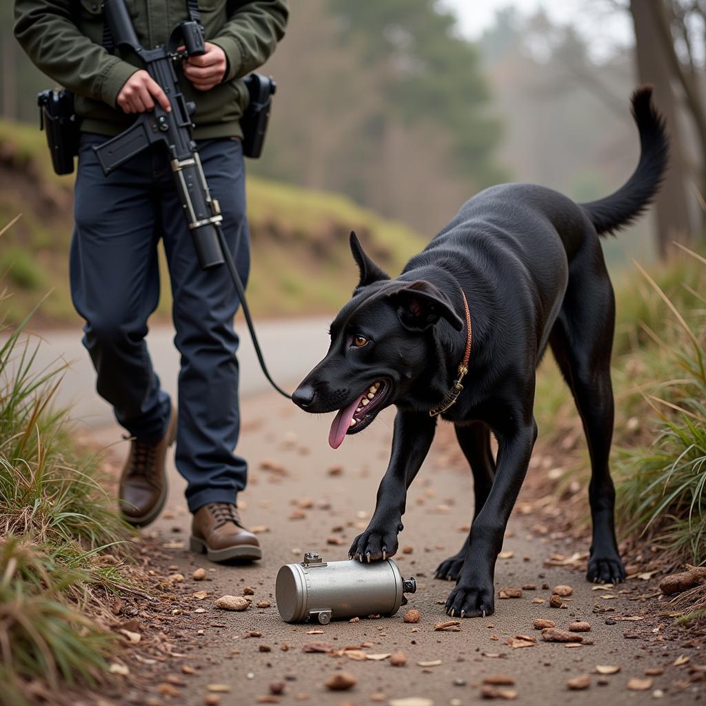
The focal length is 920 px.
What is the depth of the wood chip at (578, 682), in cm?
232.4
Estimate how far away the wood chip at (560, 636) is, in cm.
274.2
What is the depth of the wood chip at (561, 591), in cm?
334.8
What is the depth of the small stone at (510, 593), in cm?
329.9
